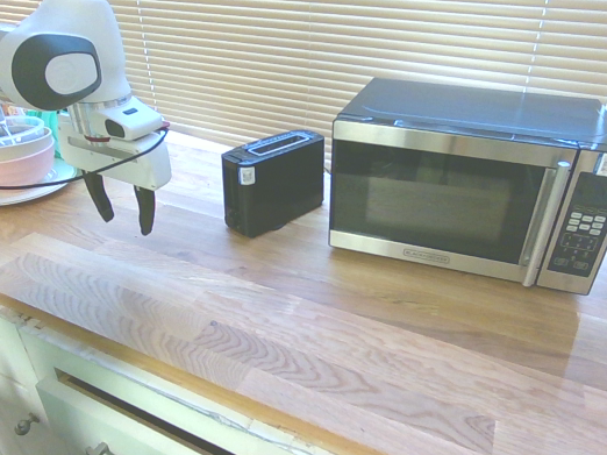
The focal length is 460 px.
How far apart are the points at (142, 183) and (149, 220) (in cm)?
8.3
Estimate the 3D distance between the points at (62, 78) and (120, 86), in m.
0.10
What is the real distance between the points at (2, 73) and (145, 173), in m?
0.20
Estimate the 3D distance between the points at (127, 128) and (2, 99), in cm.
13.9
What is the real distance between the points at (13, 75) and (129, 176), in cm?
20.2
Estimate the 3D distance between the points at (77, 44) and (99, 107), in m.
0.10
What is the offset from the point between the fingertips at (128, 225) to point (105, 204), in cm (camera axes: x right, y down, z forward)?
-3.7, -3.4, -0.3
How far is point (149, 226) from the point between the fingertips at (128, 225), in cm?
5.1
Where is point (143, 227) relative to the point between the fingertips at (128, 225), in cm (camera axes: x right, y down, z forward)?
3.8, 0.3, -3.6
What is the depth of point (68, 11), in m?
0.54
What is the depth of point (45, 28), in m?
0.52
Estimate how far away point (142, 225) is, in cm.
71.9
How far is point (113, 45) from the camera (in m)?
0.59
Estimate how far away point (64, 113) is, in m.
0.69
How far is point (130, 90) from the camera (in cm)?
64.5
